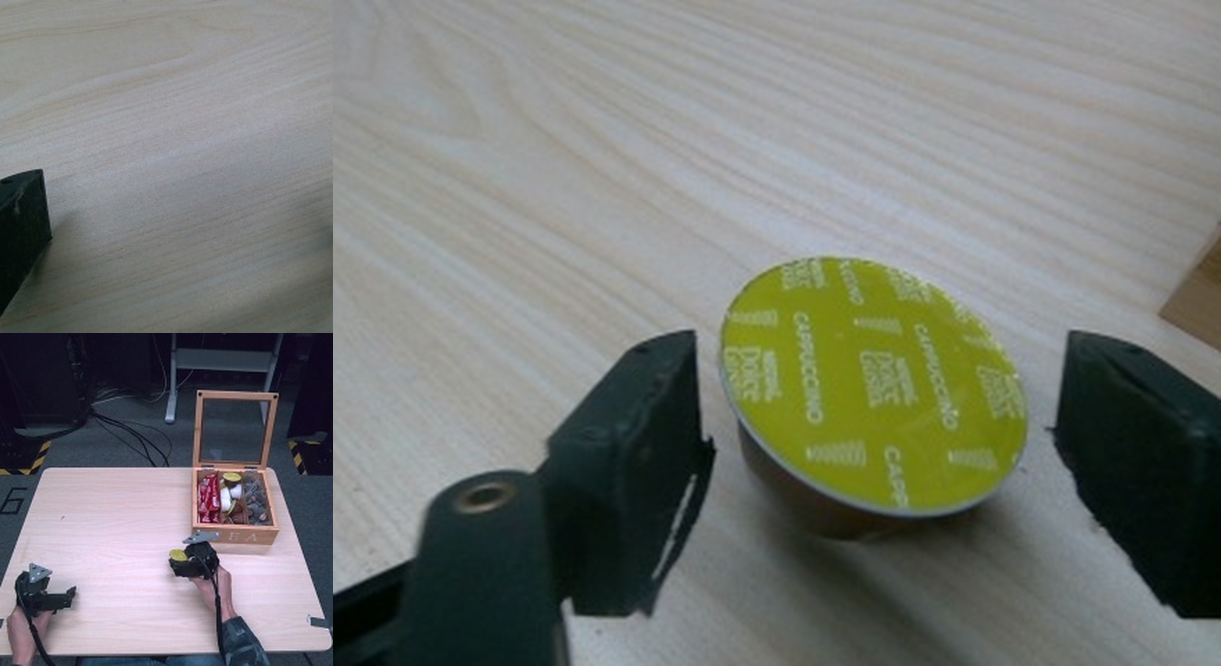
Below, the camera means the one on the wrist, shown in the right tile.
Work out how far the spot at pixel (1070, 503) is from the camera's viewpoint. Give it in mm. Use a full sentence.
From the viewpoint of this photo, the spot at pixel (1070, 503) is 116 mm away.
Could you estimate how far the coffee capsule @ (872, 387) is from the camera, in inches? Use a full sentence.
The coffee capsule @ (872, 387) has a depth from the camera of 3.1 in.
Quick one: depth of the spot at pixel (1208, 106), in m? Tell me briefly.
The spot at pixel (1208, 106) sits 0.162 m from the camera.
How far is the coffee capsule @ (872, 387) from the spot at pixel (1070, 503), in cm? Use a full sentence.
Measured in 3D, the distance from the coffee capsule @ (872, 387) to the spot at pixel (1070, 503) is 6.4 cm.
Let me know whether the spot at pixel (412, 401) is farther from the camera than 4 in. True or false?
true
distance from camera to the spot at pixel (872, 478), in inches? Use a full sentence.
The spot at pixel (872, 478) appears at a camera distance of 2.7 in.
